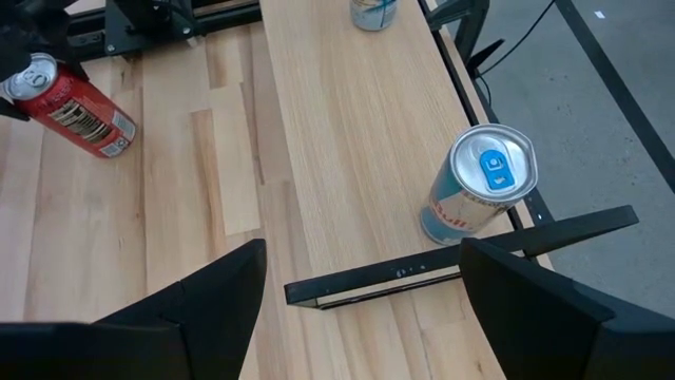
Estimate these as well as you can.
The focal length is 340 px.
From the lens, the point at [286, 290] is about 19 cm away.
When the point at [572, 77] and the point at [344, 21] are compared by distance to the camera, the closer is the point at [344, 21].
The depth at the point at [186, 169] is 42 cm.
The distance between the lens and the point at [492, 225] is 32 cm.
The point at [286, 290] and the point at [344, 21] sit about 36 cm from each other.
